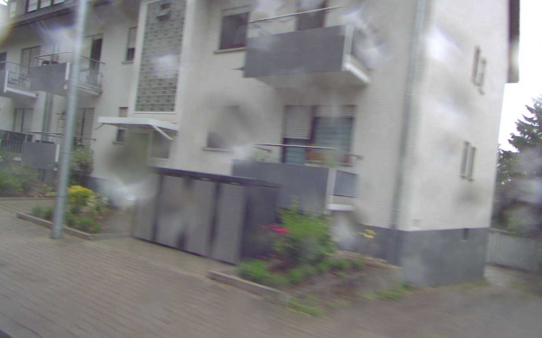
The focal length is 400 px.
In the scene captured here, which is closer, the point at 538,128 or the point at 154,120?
the point at 154,120

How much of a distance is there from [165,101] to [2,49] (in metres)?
14.6

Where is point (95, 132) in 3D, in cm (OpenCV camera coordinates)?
(-666, -132, 1590)

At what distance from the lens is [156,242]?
7378mm

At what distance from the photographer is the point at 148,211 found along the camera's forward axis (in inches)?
299

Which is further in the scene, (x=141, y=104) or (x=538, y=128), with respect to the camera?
(x=538, y=128)

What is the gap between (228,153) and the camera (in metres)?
11.5

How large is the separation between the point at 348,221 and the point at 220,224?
3.59 meters

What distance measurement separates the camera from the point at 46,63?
16.5 m

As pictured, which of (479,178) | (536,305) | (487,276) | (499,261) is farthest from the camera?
(499,261)

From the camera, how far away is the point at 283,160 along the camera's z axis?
34.4 feet

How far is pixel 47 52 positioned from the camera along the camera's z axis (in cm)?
1886

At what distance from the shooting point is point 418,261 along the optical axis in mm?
8875

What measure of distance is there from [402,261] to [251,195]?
3.88 m

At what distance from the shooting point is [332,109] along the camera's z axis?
31.7ft

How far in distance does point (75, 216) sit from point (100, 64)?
8572 millimetres

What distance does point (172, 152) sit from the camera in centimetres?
1204

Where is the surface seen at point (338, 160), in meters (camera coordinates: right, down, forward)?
(1.58, -0.20, 9.26)

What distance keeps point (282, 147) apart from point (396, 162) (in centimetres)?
248

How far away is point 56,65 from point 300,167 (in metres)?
10.5

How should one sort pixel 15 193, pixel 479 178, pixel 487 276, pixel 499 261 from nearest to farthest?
pixel 15 193 → pixel 479 178 → pixel 487 276 → pixel 499 261

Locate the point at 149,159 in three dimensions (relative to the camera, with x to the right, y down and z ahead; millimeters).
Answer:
(-3719, -279, 12696)

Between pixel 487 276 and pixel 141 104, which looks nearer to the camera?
pixel 141 104
